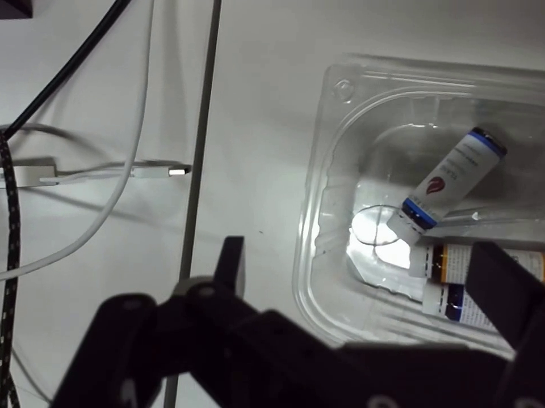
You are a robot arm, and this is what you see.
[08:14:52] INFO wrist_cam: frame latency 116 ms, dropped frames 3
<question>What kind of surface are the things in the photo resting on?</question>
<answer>They are on a plain, pale white or grey tabletop.</answer>
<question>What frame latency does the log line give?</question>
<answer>The log line gives a frame latency of 116 ms.</answer>
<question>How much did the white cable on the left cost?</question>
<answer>Can't tell from the photo</answer>
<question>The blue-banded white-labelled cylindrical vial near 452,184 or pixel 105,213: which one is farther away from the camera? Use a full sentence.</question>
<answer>Of the blue-banded white-labelled cylindrical vial near 452,184 and pixel 105,213, the more distant from the viewpoint is pixel 105,213.</answer>
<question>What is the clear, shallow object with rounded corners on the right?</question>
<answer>A clear plastic tray</answer>
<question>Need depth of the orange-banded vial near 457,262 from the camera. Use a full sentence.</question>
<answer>Seen from the camera, the orange-banded vial near 457,262 lies at a depth of 24.5 centimetres.</answer>
